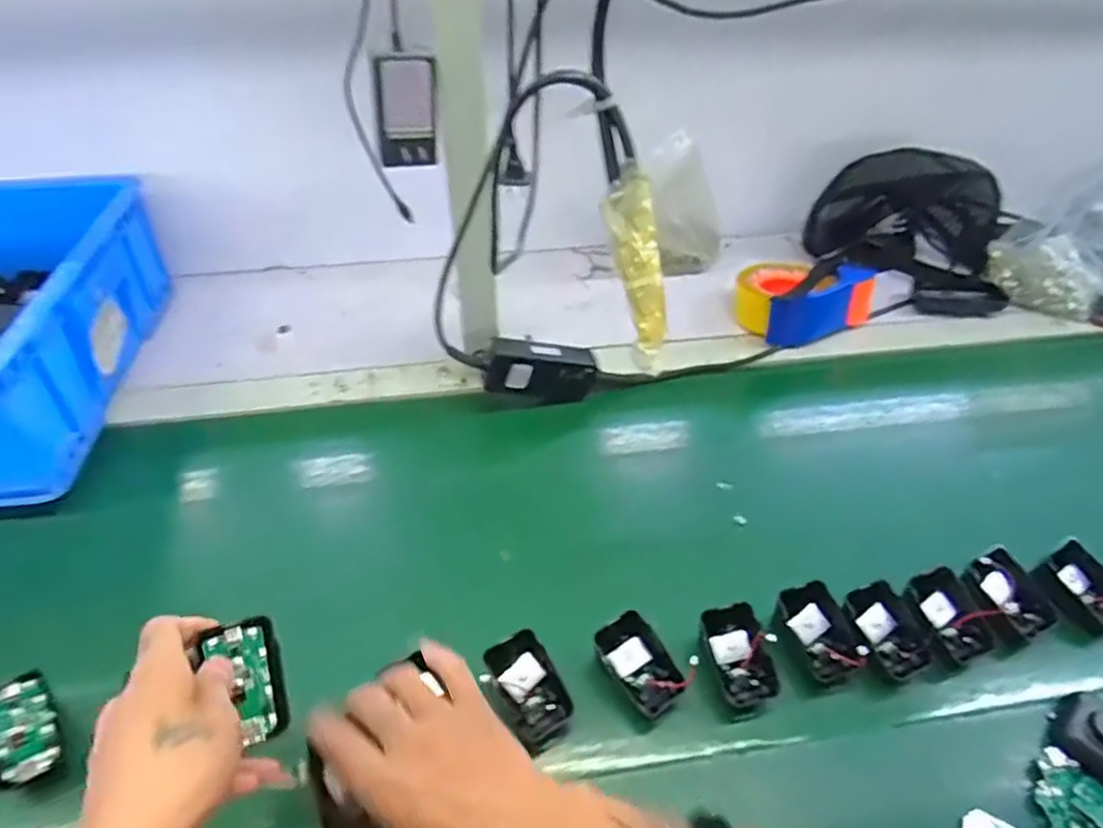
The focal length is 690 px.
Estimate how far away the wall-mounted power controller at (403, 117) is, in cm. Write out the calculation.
Endpoints: (403, 52), (402, 167)
Physical span ≈ 9.0 cm
Span in the image = √((403 - 402)² + (167 - 52)²) = 115 px
Depth = focal length · physical span / span in the image = 690 · 9.0 / 115 = 54.0 cm
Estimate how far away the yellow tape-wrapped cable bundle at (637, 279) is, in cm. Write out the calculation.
Endpoints: (623, 169), (648, 371)
Physical span ≈ 7.4 cm
Span in the image = √((648 - 623)² + (371 - 169)²) = 204 px
Depth = focal length · physical span / span in the image = 690 · 7.4 / 204 = 25.0 cm
